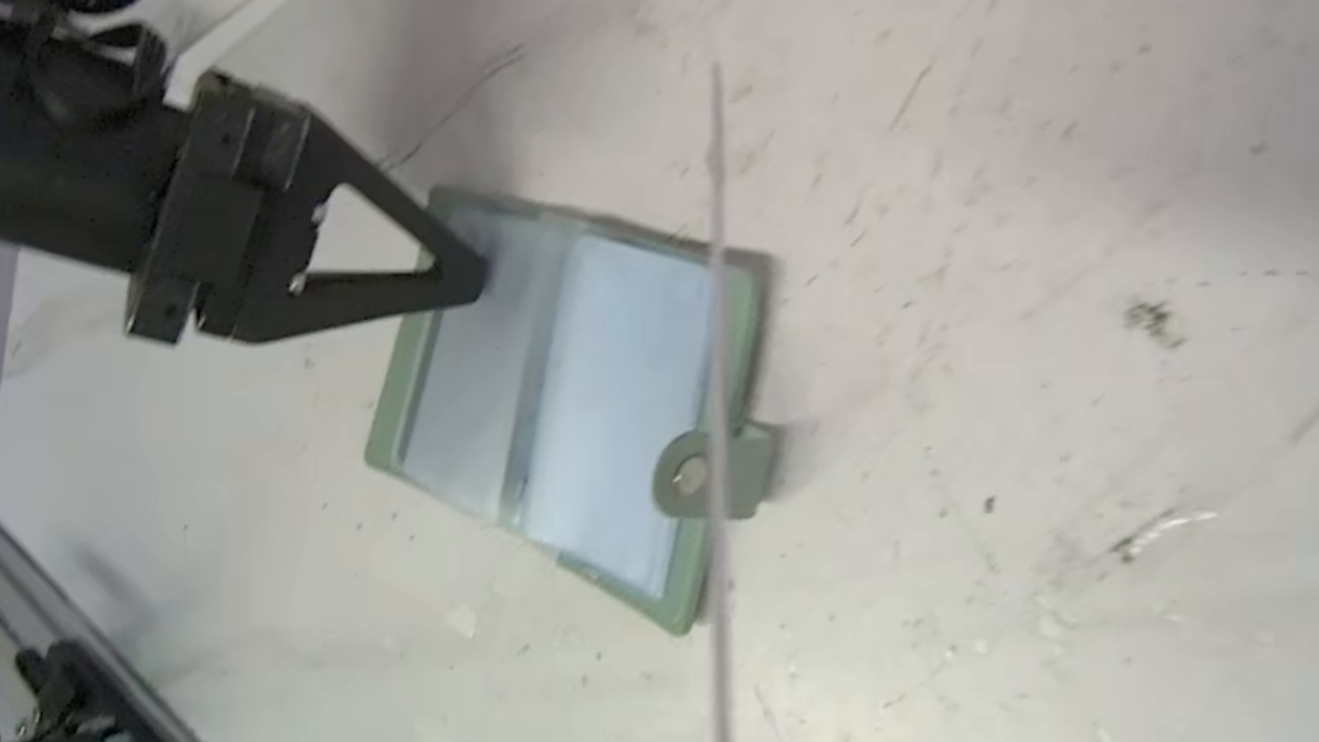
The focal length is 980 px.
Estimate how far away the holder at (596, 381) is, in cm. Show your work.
Real span ~ 10.6 cm
Edges: (530, 541), (610, 220)
Span in pixels = sqrt((610 - 530)**2 + (541 - 220)**2) = 331 px
Depth = focal length * real span / span in pixels = 980 * 10.6 / 331 = 31.4 cm
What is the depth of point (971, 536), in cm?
24.4
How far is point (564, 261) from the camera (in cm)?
33.0
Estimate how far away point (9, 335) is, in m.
0.637
